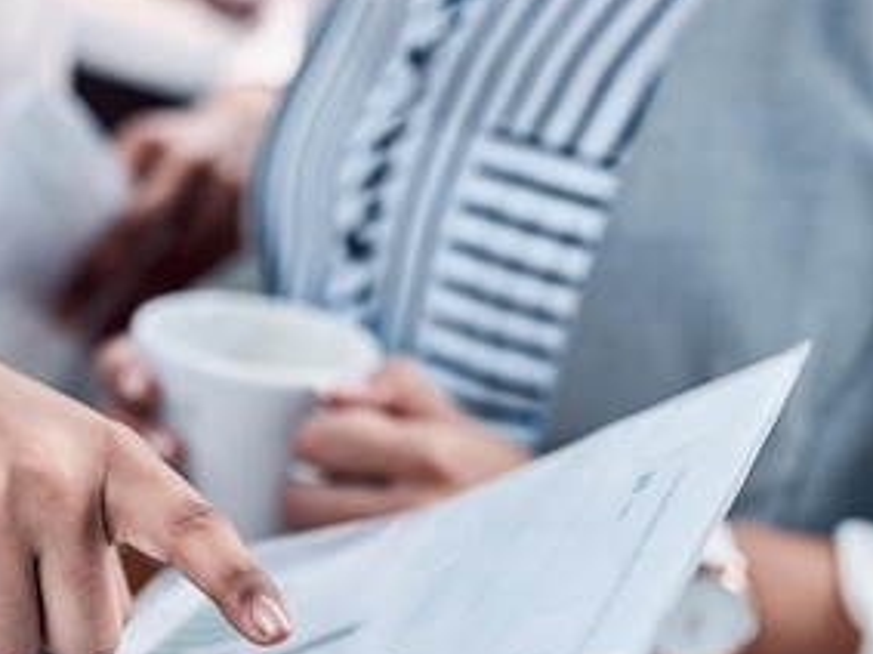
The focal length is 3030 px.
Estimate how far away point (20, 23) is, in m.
1.249
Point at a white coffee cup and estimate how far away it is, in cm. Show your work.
Pixel: (245, 387)
Opposite edges: (242, 291), (245, 535)
Size in pixels = √((245 - 242)² + (535 - 291)²) = 244 px
True size ≈ 8.2 cm
Distance = focal length × true size / size in pixels = 3030 × 8.2 / 244 = 101.8 cm
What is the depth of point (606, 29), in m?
1.025
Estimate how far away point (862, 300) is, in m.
0.986
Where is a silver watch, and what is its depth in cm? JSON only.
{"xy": [711, 615], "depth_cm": 98.5}
